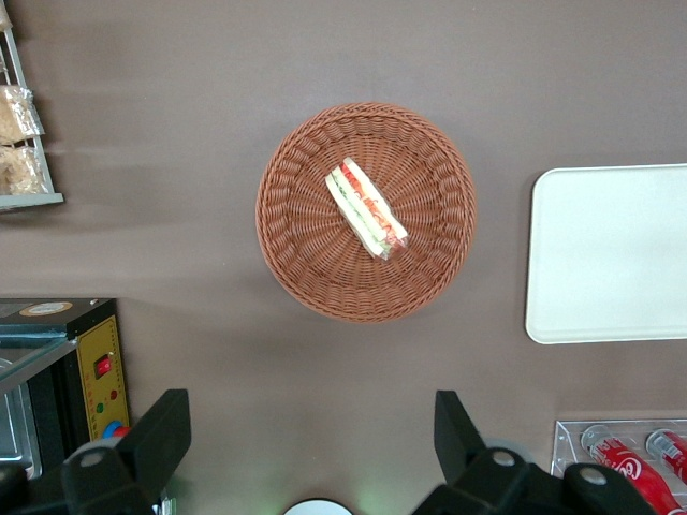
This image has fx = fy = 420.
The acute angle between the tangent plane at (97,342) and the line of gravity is 2 deg.
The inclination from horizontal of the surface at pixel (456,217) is 60 deg.
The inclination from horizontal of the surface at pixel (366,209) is 45 deg.
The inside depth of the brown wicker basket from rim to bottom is 0.05 m.
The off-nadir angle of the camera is 11 deg.
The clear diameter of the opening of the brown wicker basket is 0.27 m.
